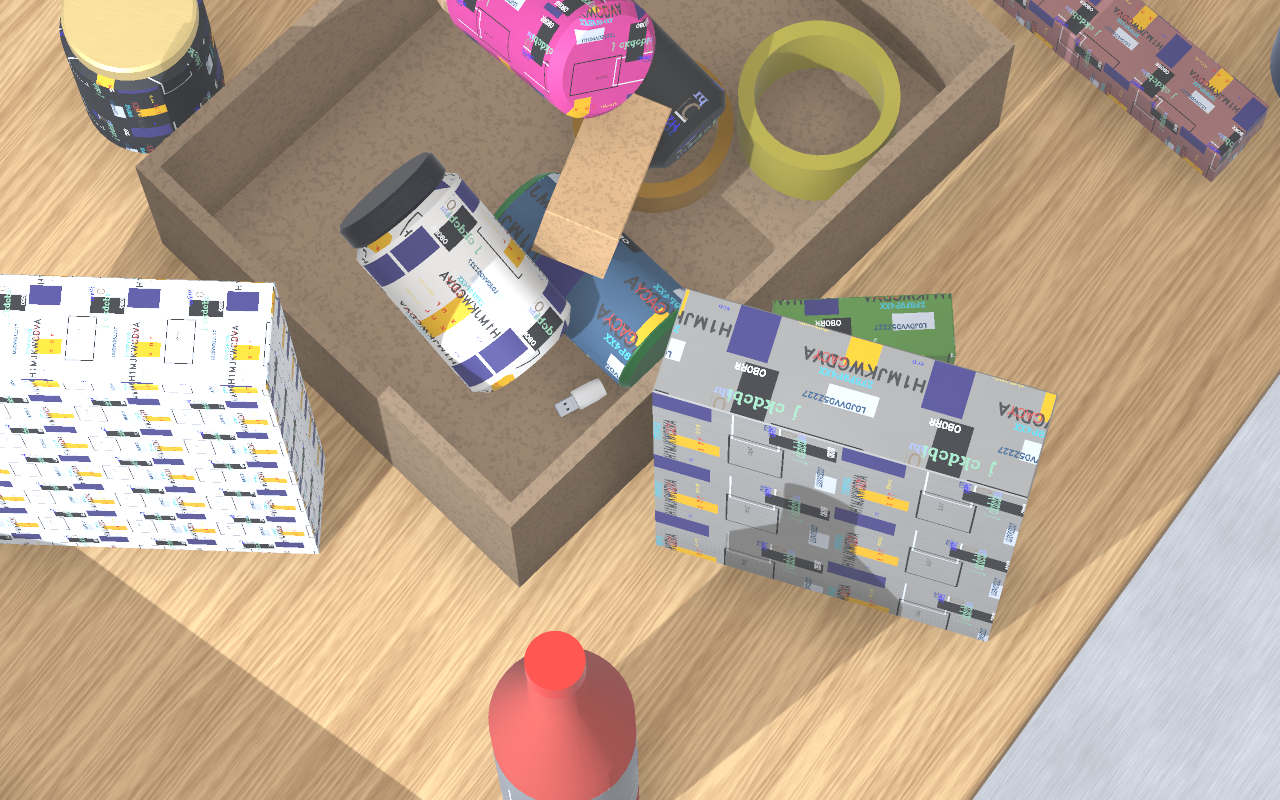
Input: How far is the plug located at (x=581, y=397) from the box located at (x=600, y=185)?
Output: Straight line: 0.14 meters.
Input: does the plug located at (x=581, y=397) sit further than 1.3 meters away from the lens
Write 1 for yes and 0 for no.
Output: 1
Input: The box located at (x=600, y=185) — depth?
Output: Somewhere near 2.15 meters.
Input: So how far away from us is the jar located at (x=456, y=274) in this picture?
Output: It's 2.14 meters away.
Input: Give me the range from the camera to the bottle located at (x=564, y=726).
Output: Depth: 1.94 meters.
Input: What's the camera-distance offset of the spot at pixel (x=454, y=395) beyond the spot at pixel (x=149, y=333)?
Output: Around 0.30 meters deeper.
